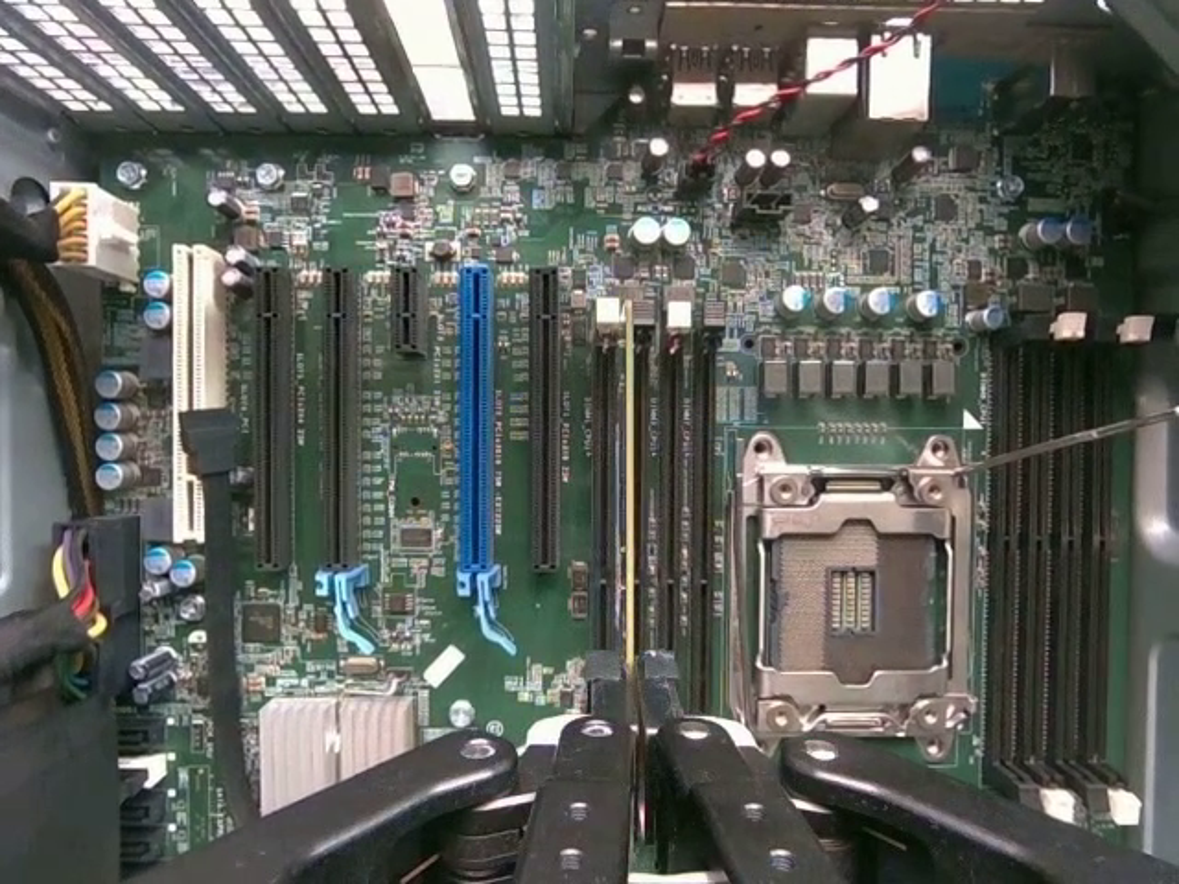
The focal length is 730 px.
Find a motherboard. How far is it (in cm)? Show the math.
Pixel: (571, 396)
Endpoints: (108, 499), (1128, 458)
Size in the image = sqrt((1128 - 108)^2 + (499 - 458)^2) = 1021 px
Physical size ≈ 32.2 cm
Distance from the camera = focal length * physical size / size in the image = 730 * 32.2 / 1021 = 23.0 cm
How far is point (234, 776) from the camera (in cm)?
22.0
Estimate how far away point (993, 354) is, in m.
0.227
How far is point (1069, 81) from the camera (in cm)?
20.3
